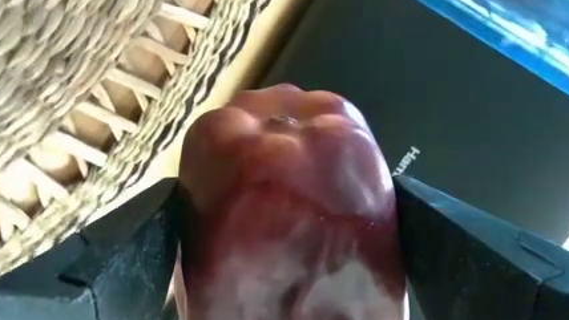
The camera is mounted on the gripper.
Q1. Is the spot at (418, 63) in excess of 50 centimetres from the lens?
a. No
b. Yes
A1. a. No

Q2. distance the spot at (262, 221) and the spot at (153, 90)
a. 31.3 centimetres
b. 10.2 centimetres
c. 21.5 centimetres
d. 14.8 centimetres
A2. b. 10.2 centimetres

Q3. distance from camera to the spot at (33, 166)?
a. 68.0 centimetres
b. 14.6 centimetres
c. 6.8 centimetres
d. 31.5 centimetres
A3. b. 14.6 centimetres

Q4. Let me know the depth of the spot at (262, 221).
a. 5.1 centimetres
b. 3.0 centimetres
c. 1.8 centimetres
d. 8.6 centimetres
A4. d. 8.6 centimetres

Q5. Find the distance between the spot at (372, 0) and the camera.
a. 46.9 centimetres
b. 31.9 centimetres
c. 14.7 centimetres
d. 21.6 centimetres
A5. d. 21.6 centimetres

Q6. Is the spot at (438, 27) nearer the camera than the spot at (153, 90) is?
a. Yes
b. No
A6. b. No

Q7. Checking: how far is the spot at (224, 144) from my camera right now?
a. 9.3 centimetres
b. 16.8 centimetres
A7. a. 9.3 centimetres

